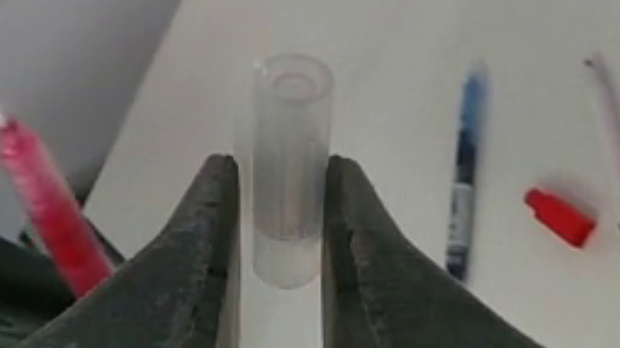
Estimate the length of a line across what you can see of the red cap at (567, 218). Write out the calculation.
Real size: about 3.3 cm
Edge pixels: (531, 190), (590, 237)
Size in pixels = sqrt((590 - 531)^2 + (237 - 190)^2) = 75 px
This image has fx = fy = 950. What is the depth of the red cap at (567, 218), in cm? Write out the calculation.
Depth = focal length * real size / size in pixels = 950 * 3.3 / 75 = 41.8 cm
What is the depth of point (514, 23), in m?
0.481
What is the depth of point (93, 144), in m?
0.805
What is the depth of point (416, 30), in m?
0.530
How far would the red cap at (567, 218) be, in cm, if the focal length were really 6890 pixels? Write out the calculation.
Depth = focal length * real size / size in pixels = 6890 * 3.3 / 75 = 303.2 cm
